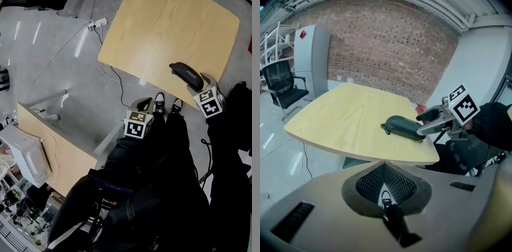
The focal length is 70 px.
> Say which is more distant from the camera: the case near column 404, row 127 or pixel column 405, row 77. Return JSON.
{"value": "pixel column 405, row 77"}
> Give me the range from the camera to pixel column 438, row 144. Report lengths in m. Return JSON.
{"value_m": 0.80}
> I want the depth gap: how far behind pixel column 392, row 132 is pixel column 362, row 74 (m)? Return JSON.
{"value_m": 1.11}
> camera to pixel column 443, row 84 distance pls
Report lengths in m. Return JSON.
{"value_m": 1.28}
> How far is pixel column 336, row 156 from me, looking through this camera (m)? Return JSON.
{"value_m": 0.74}
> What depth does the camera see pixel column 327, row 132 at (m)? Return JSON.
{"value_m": 0.19}
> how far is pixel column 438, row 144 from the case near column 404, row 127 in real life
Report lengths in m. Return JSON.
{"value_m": 0.85}
